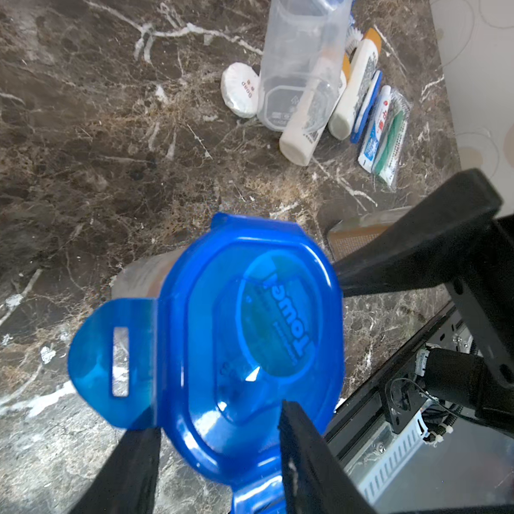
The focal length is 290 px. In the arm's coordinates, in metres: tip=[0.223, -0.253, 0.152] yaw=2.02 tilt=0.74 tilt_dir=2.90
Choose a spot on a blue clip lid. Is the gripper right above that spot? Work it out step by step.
Blue clip lid: pixel (236, 343)
Going straight down, the gripper lands at: (219, 419)
Error right in the image ≈ 0.004 m
Error up in the image ≈ 0.024 m
Image right, in the arm's axes = (cos(yaw), sin(yaw)) = (cos(2.02), sin(2.02)) = (-0.434, 0.901)
Image up, in the arm's axes = (-sin(yaw), cos(yaw)) = (-0.901, -0.434)
Move = error right · image right + error up · image up = 0.004 · (-0.434, 0.901) + 0.024 · (-0.901, -0.434) = (-0.023, -0.007) m
Target = tip + move = (0.223, -0.253) + (-0.023, -0.007) = (0.200, -0.260) m
Length of the move = √((-0.023)² + (-0.007)²) = 0.024 m
Lined up (within 0.02 m)? 0.024 ≥ 0.02, so no
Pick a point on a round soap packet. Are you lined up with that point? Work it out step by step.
Round soap packet: pixel (238, 81)
Going straight down, the gripper lands at: (219, 419)
Error right in the image ≈ 0.094 m
Error up in the image ≈ 0.216 m
Image right, in the arm's axes = (cos(yaw), sin(yaw)) = (cos(2.02), sin(2.02)) = (-0.434, 0.901)
Image up, in the arm's axes = (-sin(yaw), cos(yaw)) = (-0.901, -0.434)
Move = error right · image right + error up · image up = 0.094 · (-0.434, 0.901) + 0.216 · (-0.901, -0.434) = (-0.235, -0.009) m
Target = tip + move = (0.223, -0.253) + (-0.235, -0.009) = (-0.012, -0.262) m
Length of the move = √((-0.235)² + (-0.009)²) = 0.235 m
Lined up (within 0.02 m)? 0.235 ≥ 0.02, so no
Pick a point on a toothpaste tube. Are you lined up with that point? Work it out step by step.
Toothpaste tube: pixel (370, 145)
Going straight down, the gripper lands at: (219, 419)
Error right in the image ≈ 0.294 m
Error up in the image ≈ 0.201 m
Image right, in the arm's axes = (cos(yaw), sin(yaw)) = (cos(2.02), sin(2.02)) = (-0.434, 0.901)
Image up, in the arm's axes = (-sin(yaw), cos(yaw)) = (-0.901, -0.434)
Move = error right · image right + error up · image up = 0.294 · (-0.434, 0.901) + 0.201 · (-0.901, -0.434) = (-0.309, 0.178) m
Target = tip + move = (0.223, -0.253) + (-0.309, 0.178) = (-0.086, -0.075) m
Length of the move = √((-0.309)² + 0.178²) = 0.357 m
Lined up (within 0.02 m)? 0.357 ≥ 0.02, so no
